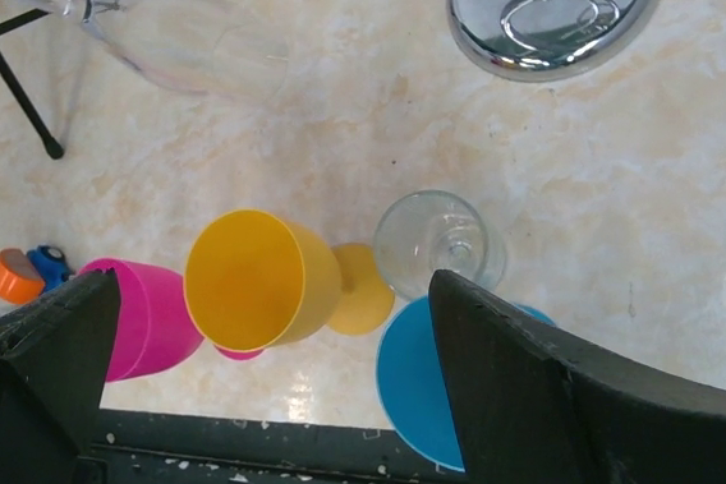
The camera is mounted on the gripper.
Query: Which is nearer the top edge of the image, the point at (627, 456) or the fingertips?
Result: The fingertips
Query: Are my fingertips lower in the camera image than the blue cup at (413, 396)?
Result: No
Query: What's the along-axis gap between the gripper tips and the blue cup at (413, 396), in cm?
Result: 2.3 centimeters
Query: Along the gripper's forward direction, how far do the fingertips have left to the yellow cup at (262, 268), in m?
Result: 0.116 meters
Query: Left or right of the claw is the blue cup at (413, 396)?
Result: Right
